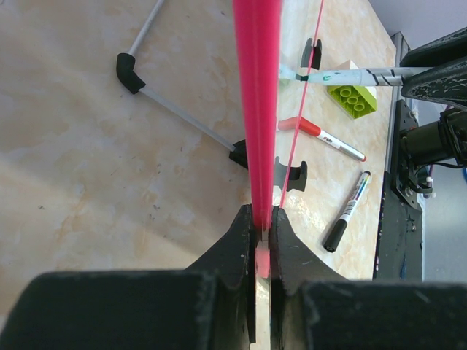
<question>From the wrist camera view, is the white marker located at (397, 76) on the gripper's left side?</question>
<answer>No</answer>
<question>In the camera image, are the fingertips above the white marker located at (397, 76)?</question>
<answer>No</answer>
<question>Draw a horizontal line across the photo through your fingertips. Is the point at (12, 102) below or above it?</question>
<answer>Above</answer>
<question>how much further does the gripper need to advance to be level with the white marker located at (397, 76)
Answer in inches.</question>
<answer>2.9 inches</answer>
